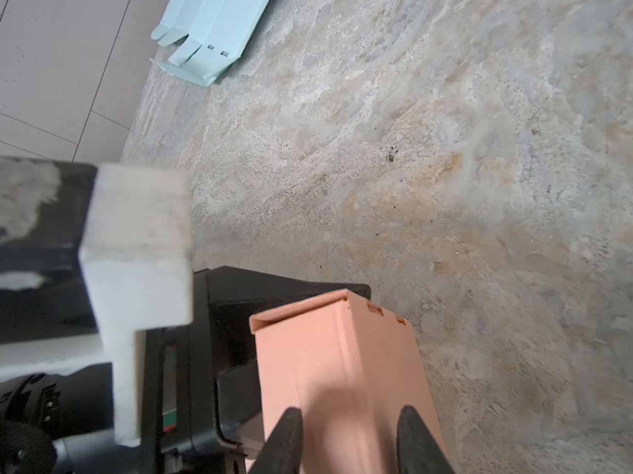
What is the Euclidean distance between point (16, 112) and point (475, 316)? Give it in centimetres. Best guess: 68.8 centimetres.
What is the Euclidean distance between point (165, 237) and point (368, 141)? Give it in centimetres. Best guess: 19.4 centimetres.
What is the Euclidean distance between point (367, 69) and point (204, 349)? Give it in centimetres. Best guess: 23.1 centimetres.
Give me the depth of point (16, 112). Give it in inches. Somewhere near 20.7 inches.
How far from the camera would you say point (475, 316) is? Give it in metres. About 0.163 metres from the camera.
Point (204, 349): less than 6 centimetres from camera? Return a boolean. false
